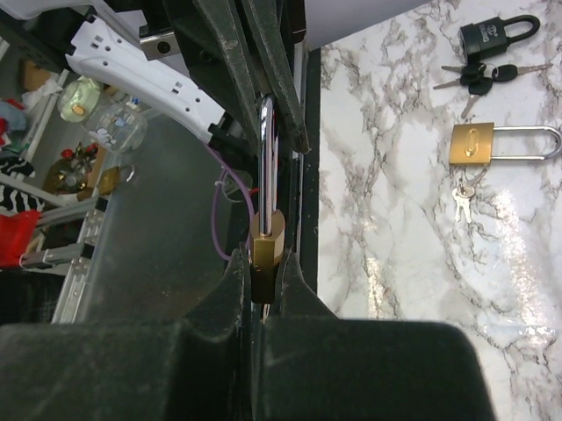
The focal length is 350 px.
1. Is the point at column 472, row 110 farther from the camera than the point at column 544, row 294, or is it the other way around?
That's the point at column 472, row 110.
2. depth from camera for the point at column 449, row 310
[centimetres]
Approximately 37.2 cm.
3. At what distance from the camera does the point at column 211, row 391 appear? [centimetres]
It's about 5.1 cm away.
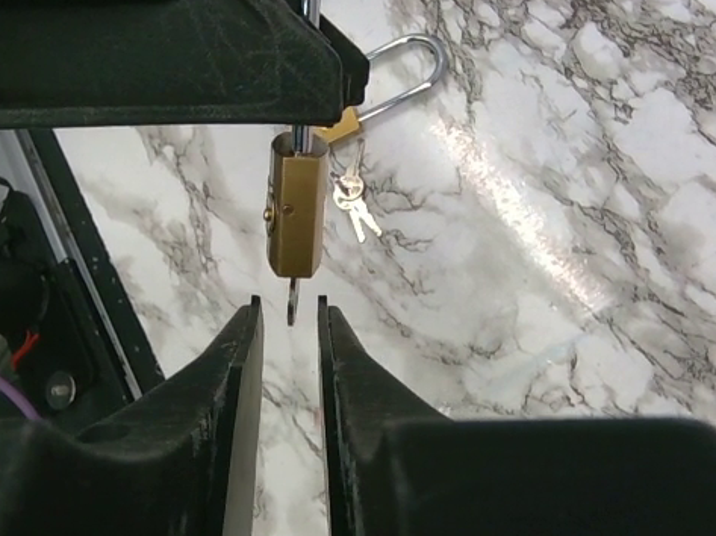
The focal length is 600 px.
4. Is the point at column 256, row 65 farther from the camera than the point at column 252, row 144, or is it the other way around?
That's the point at column 252, row 144.
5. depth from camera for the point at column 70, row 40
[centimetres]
Approximately 10.5 cm.
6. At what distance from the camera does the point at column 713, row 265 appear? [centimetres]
It's about 33.0 cm away.
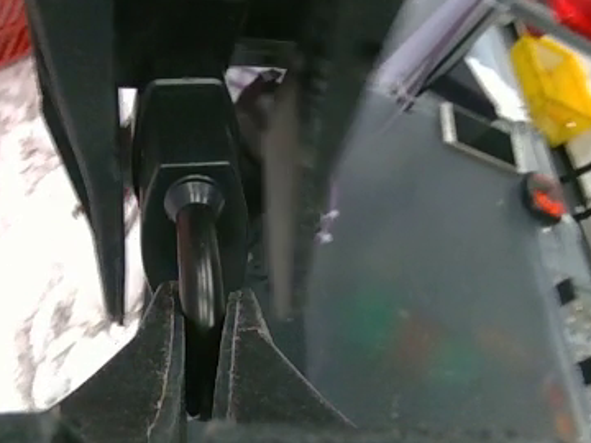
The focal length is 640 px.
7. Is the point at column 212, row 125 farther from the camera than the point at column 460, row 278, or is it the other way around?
That's the point at column 460, row 278.
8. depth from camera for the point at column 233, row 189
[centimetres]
Approximately 14.1 cm.
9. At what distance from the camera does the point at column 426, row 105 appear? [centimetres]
It's about 95.1 cm away.
